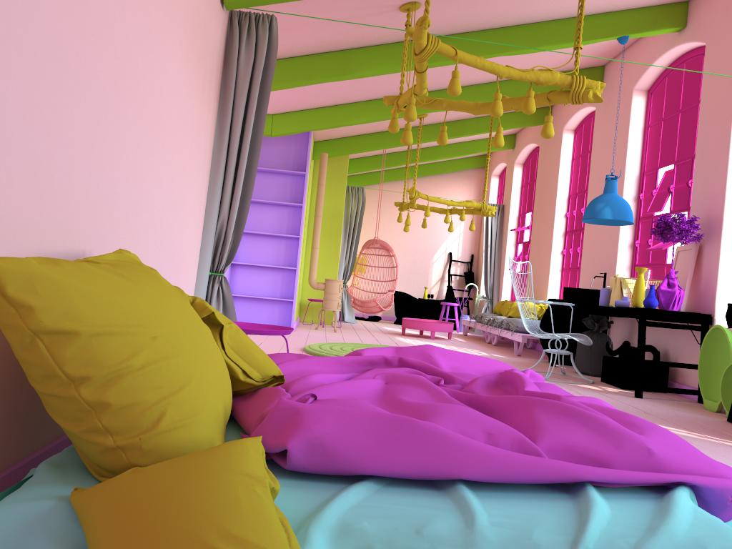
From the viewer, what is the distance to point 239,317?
9472 millimetres

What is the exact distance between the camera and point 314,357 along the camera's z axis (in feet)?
9.99

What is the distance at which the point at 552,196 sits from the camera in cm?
1038

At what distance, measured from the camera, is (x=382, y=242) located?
1108 cm

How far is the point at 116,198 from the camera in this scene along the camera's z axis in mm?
2691

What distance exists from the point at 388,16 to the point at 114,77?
12.8 feet

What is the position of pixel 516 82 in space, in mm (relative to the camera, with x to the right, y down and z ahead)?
(2064, -2733, 8694)

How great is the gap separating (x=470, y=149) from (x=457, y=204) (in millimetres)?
2988

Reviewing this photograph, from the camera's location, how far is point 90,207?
7.92 feet

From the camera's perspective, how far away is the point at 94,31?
2292mm

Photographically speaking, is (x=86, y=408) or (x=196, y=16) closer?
(x=86, y=408)

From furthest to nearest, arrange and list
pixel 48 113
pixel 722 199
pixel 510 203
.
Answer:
pixel 510 203, pixel 722 199, pixel 48 113

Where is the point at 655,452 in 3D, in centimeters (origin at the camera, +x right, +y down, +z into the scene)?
(90, 53, 197)

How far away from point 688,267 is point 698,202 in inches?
26.3

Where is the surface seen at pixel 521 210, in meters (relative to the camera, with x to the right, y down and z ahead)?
(3.12, -1.43, 12.70)

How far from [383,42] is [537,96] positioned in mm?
2162

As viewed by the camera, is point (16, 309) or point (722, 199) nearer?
point (16, 309)

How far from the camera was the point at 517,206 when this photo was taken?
12.8 meters

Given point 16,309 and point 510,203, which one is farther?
point 510,203

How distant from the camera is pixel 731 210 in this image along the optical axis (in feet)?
19.1

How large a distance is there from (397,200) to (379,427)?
13314 millimetres

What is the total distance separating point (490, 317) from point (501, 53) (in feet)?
17.1

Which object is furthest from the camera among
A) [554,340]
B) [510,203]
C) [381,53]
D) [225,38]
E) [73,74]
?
[510,203]
